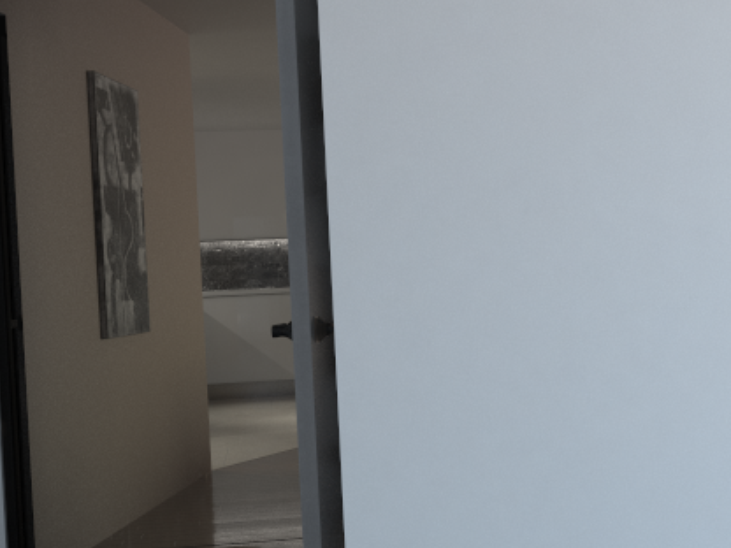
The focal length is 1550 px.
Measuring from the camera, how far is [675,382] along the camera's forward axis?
2774 mm

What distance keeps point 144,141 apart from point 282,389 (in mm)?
6916

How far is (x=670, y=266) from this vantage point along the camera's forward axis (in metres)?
2.78

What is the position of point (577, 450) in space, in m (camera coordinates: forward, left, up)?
(2.79, -0.38, -0.32)

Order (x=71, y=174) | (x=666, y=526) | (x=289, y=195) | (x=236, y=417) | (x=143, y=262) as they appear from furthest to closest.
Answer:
(x=236, y=417) → (x=143, y=262) → (x=71, y=174) → (x=289, y=195) → (x=666, y=526)

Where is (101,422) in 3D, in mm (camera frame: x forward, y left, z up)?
(6896, 1122, -642)

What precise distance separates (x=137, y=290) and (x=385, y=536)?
4.83 metres

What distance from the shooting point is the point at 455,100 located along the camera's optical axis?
2.81 meters

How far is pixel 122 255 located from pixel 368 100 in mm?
4581

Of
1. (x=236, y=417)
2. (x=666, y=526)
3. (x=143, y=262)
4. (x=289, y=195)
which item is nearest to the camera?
(x=666, y=526)

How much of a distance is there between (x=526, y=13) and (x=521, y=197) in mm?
334

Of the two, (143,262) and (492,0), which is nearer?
(492,0)

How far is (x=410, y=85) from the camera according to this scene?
2.82 m

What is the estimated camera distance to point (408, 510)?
2.82 metres

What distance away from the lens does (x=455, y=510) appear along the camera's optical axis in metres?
2.81

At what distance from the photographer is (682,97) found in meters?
2.77

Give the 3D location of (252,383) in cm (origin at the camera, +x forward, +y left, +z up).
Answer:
(1461, 103, -102)

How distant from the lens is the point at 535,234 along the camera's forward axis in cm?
280

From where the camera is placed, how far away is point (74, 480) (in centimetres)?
647

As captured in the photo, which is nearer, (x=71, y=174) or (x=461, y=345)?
(x=461, y=345)

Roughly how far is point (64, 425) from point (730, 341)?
408 centimetres

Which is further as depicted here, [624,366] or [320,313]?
[320,313]

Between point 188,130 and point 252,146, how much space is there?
235 inches
